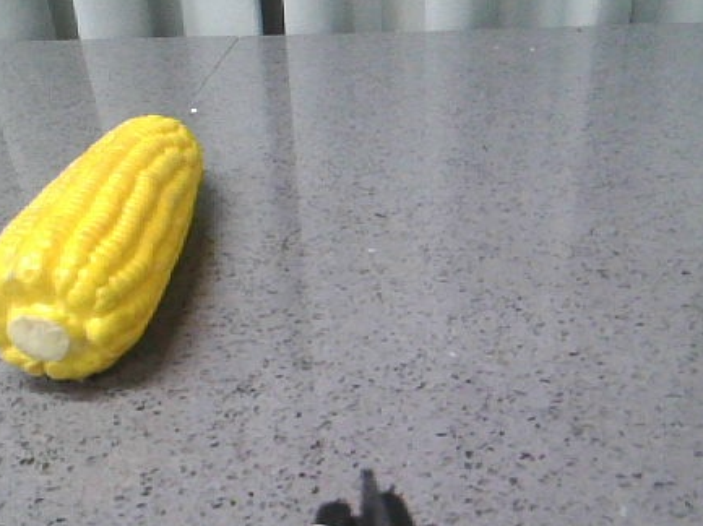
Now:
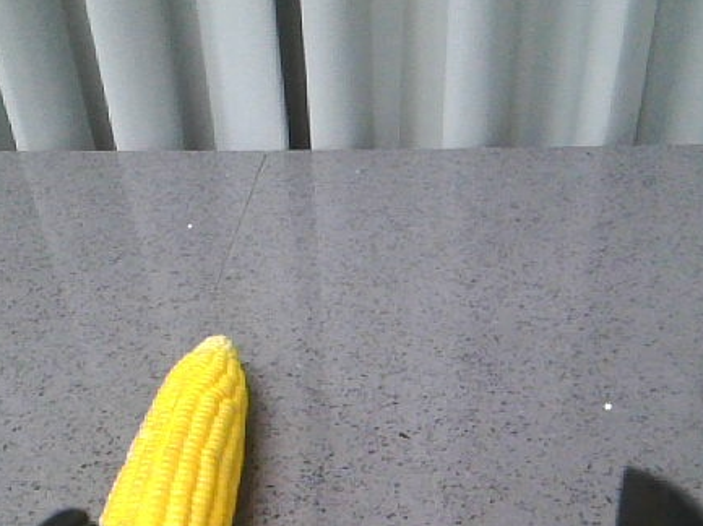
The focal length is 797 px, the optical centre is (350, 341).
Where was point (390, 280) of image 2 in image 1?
[368, 113]
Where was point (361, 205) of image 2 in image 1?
[338, 67]
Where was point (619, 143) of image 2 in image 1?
[612, 23]
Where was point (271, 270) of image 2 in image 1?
[239, 109]
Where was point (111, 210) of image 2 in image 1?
[68, 75]
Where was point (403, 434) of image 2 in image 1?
[380, 214]
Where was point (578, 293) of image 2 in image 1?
[574, 116]
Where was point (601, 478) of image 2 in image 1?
[606, 237]
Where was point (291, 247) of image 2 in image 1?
[261, 94]
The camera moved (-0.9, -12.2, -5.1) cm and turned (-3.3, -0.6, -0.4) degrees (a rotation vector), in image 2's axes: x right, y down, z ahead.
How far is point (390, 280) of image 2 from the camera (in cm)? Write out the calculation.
Match in image 1: (368, 113)
Lens distortion: small
Without the rotation = (368, 113) rotated by (3.3, 0.6, 0.4) degrees = (379, 63)
Shift in y = 63 - 280 = -217 px
Pixels from centre = 63 - 341 = -278 px
Depth = (focal length * move down - pixels from centre * move ahead) / shift = (797 * (-12.2) - (-278) * (-5.1)) / (-217) = (-9723.4 - 1417.8) / (-217) = -11141.2 / (-217) = 51.3 cm
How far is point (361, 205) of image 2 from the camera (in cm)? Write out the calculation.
Match in image 1: (338, 67)
Lens distortion: small
Without the rotation = (338, 67) rotated by (3.3, 0.6, 0.4) degrees = (348, 15)
Shift in y = 15 - 205 = -190 px
Pixels from centre = 15 - 341 = -326 px
Depth = (focal length * move down - pixels from centre * move ahead) / shift = (797 * (-12.2) - (-326) * (-5.1)) / (-190) = (-9723.4 - 1662.6) / (-190) = -11386 / (-190) = 59.9 cm
